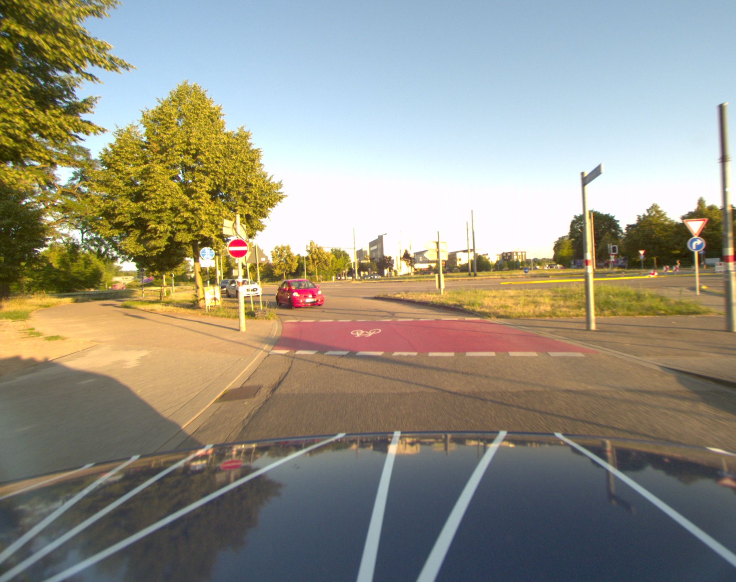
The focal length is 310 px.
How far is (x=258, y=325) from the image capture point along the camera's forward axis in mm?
11842

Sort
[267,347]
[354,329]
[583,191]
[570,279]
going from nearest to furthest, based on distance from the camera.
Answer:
[583,191] < [267,347] < [354,329] < [570,279]

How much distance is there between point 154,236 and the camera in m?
14.4

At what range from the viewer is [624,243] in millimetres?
61155

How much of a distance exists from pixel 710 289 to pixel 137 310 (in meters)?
30.9

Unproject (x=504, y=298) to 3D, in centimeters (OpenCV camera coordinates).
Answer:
(616, 32, 1345)

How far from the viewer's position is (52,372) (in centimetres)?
688

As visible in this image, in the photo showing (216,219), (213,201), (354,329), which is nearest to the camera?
(354,329)

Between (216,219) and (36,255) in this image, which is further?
(36,255)

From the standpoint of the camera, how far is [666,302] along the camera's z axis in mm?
9346

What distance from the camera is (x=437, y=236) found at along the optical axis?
15.9m

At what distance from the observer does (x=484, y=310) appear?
10.8m

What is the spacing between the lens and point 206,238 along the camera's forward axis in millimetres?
14826

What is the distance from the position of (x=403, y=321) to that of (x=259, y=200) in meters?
11.7

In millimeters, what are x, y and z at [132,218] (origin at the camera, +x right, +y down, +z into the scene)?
(-10184, -3217, 14664)

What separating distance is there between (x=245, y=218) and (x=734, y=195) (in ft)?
62.5

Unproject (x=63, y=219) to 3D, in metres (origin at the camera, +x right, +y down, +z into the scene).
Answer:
(-26.46, -6.34, 29.98)

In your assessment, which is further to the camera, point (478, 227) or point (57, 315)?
point (478, 227)

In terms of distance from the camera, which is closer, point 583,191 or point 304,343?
point 583,191

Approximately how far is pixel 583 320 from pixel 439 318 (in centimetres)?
434

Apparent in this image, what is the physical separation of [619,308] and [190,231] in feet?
63.6

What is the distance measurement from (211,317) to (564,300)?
1517 centimetres

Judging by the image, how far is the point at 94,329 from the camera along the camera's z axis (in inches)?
497
